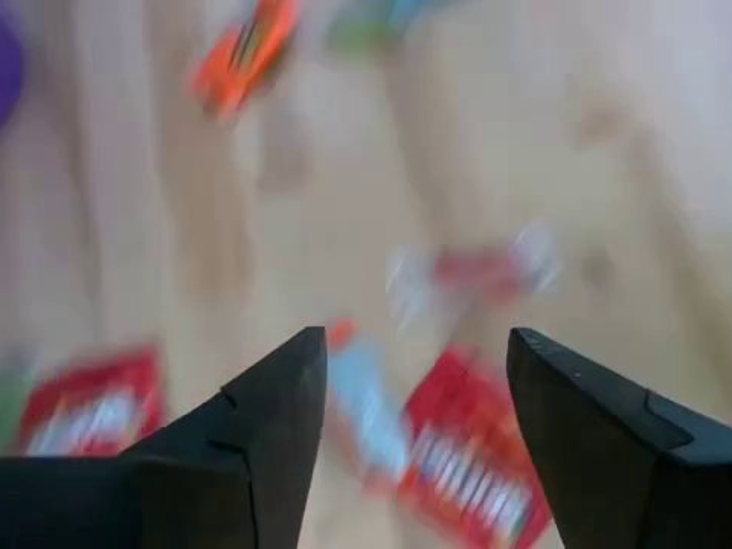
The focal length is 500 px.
From the camera, how far is the spot at pixel <635, 170> (mm)? Number only.

250

What distance separates the spot at pixel <314, 429> from the camera (mm)? Number only.

95

Which one is deeper in the image, the spot at pixel <719, 234> or the spot at pixel <633, 514>?

spot at pixel <719, 234>

Say how far the spot at pixel <719, 234> is from the spot at pixel <633, 514>. (Unit: mm) Number only.

231

Looking at this photo, what's the depth of the spot at pixel <218, 234> (mm)? Number only.

274

Out of the spot at pixel <618, 504> and the spot at pixel <557, 115>, which is closer in?

spot at pixel <618, 504>

Between the spot at pixel <635, 170> and the spot at pixel <557, 115>, how far is it (mm)? Number only.

50

